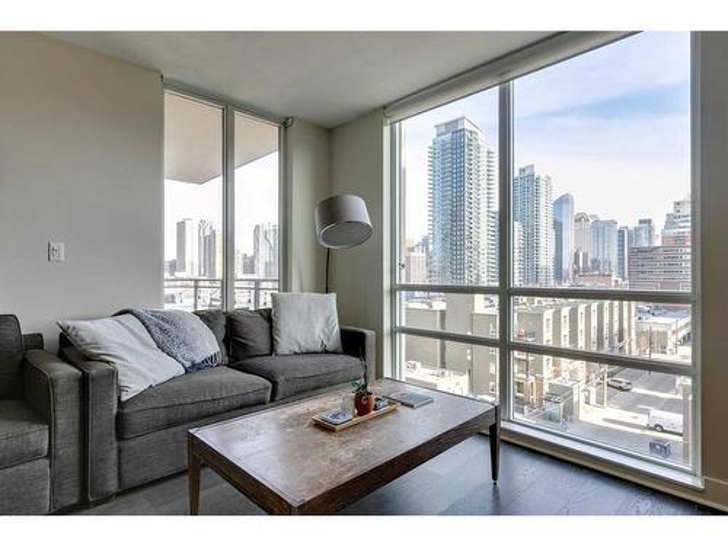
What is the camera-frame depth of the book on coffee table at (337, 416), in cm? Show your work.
Edges: (321, 421), (352, 410)
True span across the view ≈ 14.1 cm
Span in the image = √((352 − 321)² + (421 − 410)²) = 33 px
Focal length ≈ 410 px
Depth = focal length × true span ÷ span in the image = 410 × 14.1 ÷ 33 = 175.2 cm
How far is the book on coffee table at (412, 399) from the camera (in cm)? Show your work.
Edges: (387, 393), (428, 404)
True span across the view ≈ 21.6 cm
Span in the image = √((428 − 387)² + (404 − 393)²) = 42 px
Depth = focal length × true span ÷ span in the image = 410 × 21.6 ÷ 42 = 210.9 cm
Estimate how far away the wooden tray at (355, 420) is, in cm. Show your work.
Edges: (313, 422), (398, 408)
True span across the view ≈ 37.6 cm
Span in the image = √((398 − 313)² + (422 − 408)²) = 86 px
Depth = focal length × true span ÷ span in the image = 410 × 37.6 ÷ 86 = 179.3 cm
